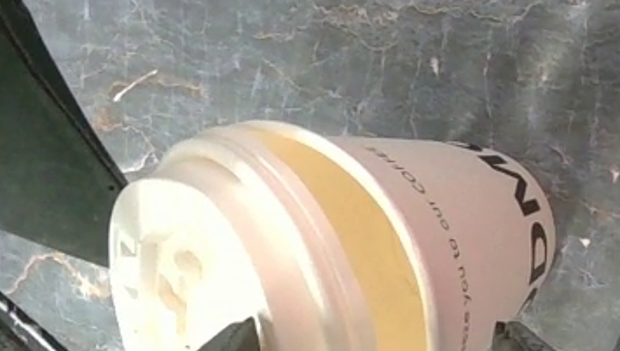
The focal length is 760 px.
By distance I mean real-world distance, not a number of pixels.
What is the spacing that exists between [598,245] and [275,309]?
0.140 metres

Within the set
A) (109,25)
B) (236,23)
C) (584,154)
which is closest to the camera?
(584,154)

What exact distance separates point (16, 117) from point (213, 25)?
0.135 meters

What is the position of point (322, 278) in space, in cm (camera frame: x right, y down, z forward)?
(0.3, 1.9, 13.9)

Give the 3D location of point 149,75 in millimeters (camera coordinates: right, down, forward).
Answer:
(-71, -44, 355)

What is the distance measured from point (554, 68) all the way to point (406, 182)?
0.332ft

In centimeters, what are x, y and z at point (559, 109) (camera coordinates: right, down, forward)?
(8.1, -2.1, 24.0)

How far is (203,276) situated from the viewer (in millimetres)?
152

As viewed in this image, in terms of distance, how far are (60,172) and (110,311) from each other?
0.200m

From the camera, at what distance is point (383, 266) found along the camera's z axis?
14.4 centimetres

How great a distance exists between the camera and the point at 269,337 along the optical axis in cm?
13.9

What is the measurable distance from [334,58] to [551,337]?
130 millimetres

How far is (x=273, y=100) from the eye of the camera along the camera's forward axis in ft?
1.024

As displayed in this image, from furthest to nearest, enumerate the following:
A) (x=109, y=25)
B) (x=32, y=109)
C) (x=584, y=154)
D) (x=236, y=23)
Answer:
(x=109, y=25) → (x=236, y=23) → (x=584, y=154) → (x=32, y=109)

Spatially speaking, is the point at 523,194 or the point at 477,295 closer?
the point at 477,295

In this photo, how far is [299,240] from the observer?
141 millimetres

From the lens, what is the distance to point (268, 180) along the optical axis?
14.7 centimetres

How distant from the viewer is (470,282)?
164mm

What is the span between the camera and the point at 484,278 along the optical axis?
17.3 centimetres

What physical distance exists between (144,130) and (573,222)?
20.6cm

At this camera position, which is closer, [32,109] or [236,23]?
[32,109]

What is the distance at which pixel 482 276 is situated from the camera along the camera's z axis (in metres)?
0.171

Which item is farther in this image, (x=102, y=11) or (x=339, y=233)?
(x=102, y=11)
